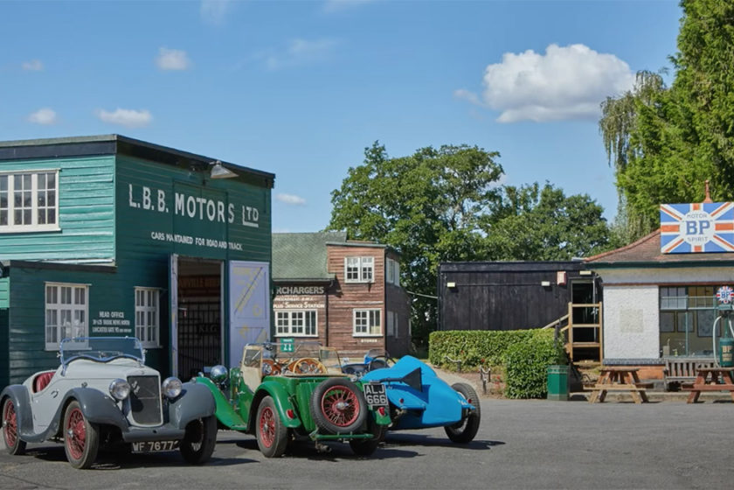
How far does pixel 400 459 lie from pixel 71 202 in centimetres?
1252

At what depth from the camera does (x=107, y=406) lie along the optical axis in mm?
11711

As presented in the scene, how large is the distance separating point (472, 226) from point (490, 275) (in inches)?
933

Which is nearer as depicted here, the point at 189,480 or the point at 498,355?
the point at 189,480

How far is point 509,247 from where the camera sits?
65688 mm

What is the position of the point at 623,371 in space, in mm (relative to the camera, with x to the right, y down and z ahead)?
(5885, 2897, 24625)

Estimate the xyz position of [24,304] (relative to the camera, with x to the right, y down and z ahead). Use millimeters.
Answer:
(-6282, 1096, 19656)

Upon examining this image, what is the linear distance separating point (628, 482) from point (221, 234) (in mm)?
17073

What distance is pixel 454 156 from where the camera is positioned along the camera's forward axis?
2549 inches

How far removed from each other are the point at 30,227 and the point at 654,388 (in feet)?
50.6

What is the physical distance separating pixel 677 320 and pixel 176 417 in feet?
66.3

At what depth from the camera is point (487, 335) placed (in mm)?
39719

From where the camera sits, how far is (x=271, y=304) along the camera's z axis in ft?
93.2

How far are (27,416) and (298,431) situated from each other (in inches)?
132

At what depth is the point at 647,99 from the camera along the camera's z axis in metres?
44.2

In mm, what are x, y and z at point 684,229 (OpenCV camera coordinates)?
(8588, -413, 29016)

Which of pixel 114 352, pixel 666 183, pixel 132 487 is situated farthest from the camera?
pixel 666 183

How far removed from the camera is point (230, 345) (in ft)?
87.0

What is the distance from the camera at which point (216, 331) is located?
88.1 feet

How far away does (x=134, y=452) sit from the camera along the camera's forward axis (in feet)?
45.3

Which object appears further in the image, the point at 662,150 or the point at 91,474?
the point at 662,150

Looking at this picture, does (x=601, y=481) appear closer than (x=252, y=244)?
Yes

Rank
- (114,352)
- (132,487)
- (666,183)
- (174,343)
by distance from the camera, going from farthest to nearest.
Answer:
(666,183) > (174,343) > (114,352) > (132,487)
